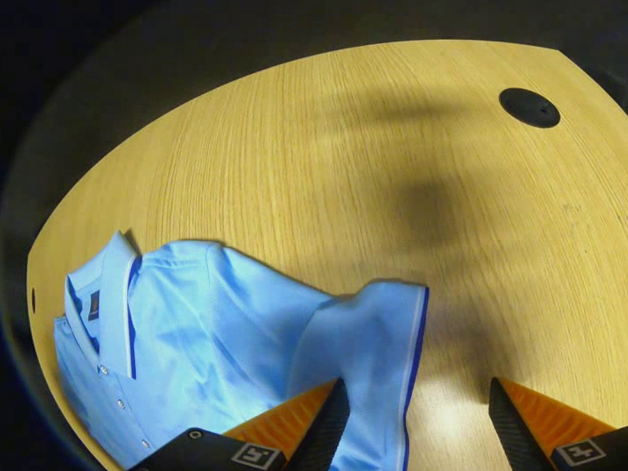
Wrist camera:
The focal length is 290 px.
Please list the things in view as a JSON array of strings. ["blue collared shirt", "wooden table", "round black disc on the tabletop", "black and orange gripper fingers"]
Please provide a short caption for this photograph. Gripper above a garment on a table
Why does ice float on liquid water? Ice floats because it is less dense than liquid water.
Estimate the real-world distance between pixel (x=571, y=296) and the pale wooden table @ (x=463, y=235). approx. 3.1 inches
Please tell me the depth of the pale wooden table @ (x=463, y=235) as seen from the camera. approx. 5.5 inches
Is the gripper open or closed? Open
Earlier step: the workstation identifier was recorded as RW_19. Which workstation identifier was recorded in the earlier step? RW_19
